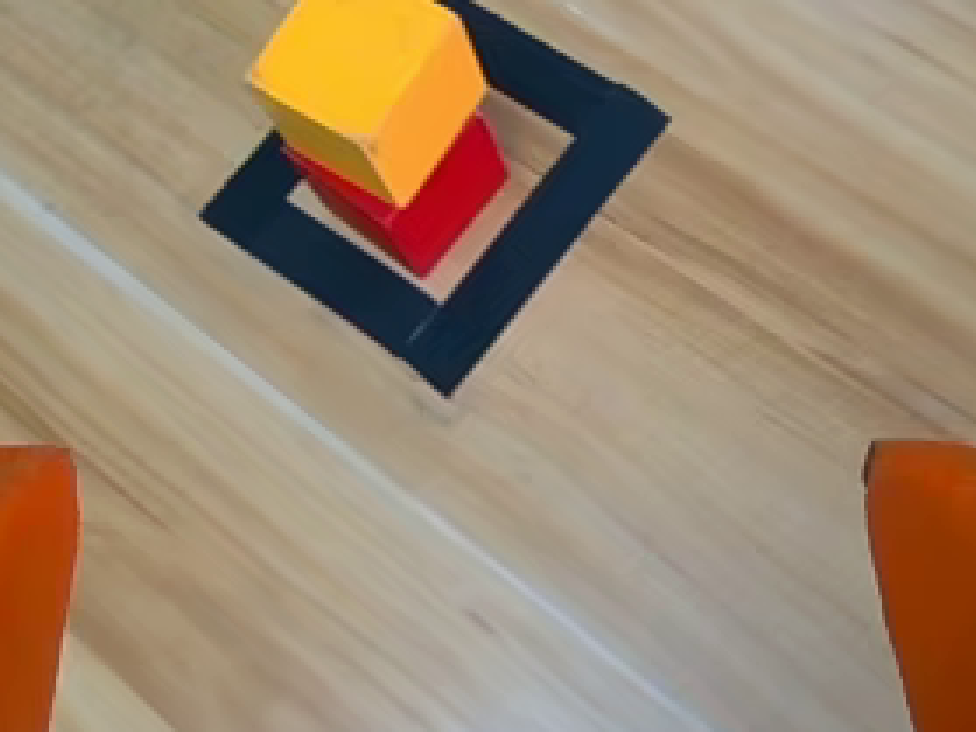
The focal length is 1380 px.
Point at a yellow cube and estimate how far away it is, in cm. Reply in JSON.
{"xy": [369, 78], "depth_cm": 32.6}
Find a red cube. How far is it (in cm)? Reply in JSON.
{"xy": [414, 229], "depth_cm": 37.2}
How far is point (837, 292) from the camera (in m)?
0.365
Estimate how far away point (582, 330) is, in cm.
38.0
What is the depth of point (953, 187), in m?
0.364
